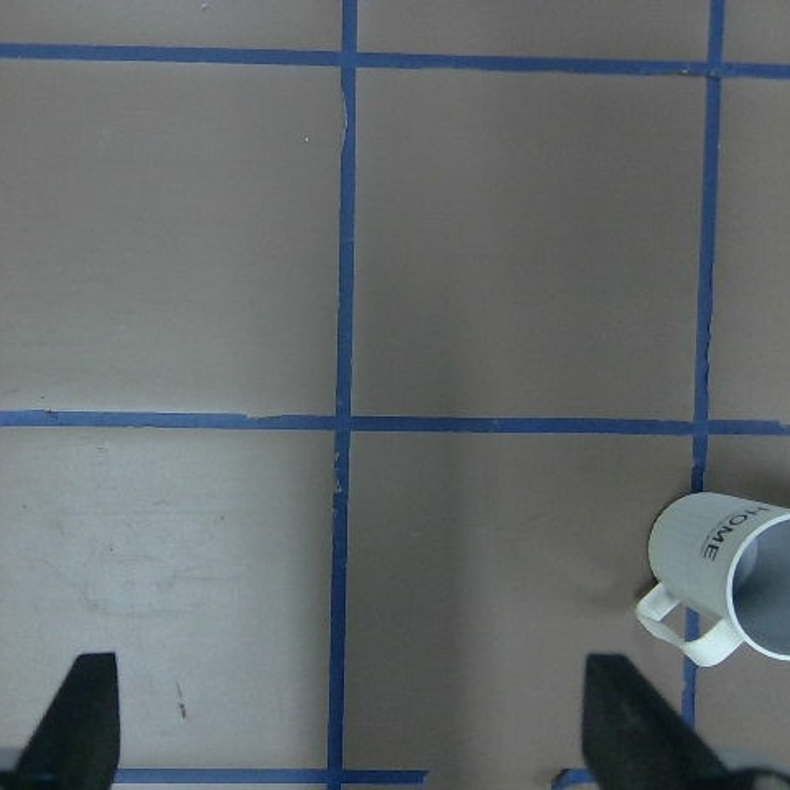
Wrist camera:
The cup at (729, 555) sideways from the fingers: how far? My estimate is 231 mm right.
Measured only along the gripper's pointing direction, how far away from the fingertips is the cup at (729, 555)? Still 259 mm.
